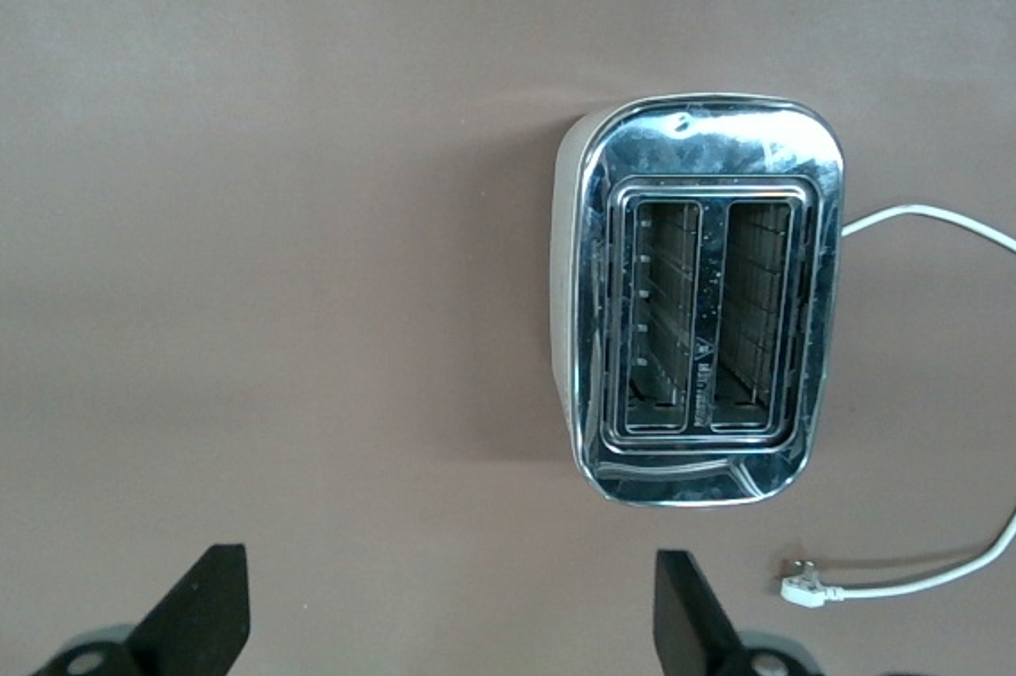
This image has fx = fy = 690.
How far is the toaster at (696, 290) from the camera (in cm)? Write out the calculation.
True size ~ 24.3 cm
Edges: (696, 97), (696, 503)
Size in the image = 503 - 97 = 406 px
Depth = focal length * true size / size in the image = 690 * 24.3 / 406 = 41.3 cm
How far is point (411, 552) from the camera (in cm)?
63.9
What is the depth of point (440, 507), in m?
0.63
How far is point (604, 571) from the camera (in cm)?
64.8
